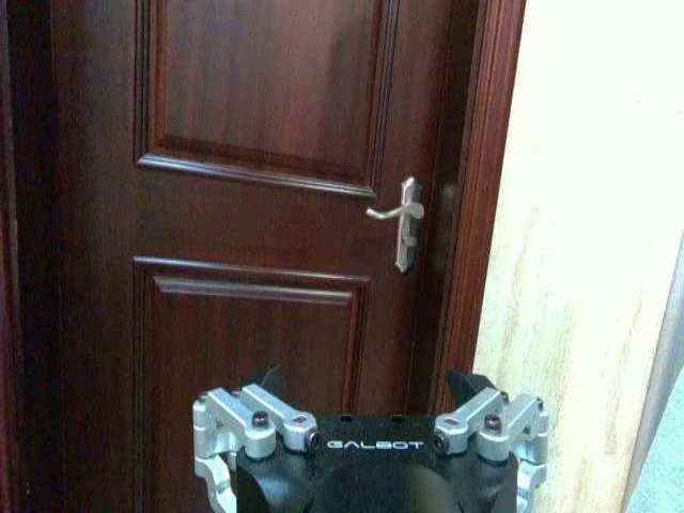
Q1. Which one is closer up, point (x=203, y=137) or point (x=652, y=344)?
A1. Point (x=203, y=137).

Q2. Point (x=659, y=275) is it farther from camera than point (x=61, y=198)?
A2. Yes.

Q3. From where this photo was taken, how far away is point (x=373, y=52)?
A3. 676 mm.

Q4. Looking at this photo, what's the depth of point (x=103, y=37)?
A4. 577 mm.

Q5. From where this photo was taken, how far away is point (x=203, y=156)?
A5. 638 mm.

